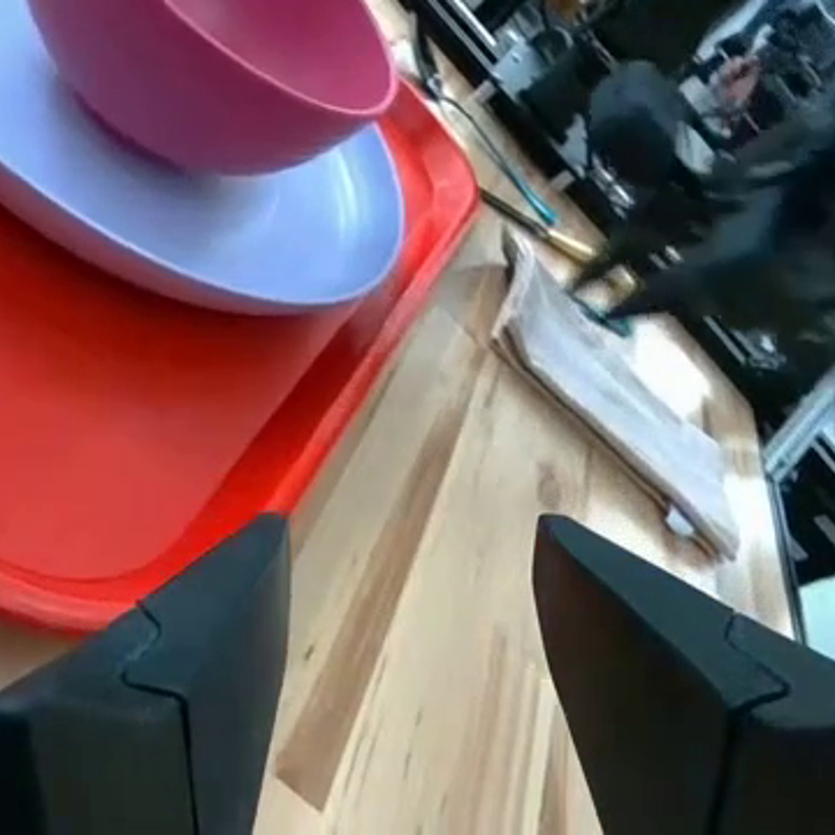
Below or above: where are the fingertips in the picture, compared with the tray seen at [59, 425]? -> below
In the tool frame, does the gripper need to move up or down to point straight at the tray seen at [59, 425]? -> down
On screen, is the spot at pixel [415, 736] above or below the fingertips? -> below
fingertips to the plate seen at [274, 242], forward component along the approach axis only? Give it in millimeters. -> 237
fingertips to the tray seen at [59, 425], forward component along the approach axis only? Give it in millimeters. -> 110
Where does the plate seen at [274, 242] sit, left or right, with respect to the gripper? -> left
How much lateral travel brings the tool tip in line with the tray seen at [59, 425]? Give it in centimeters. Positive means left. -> +9.8
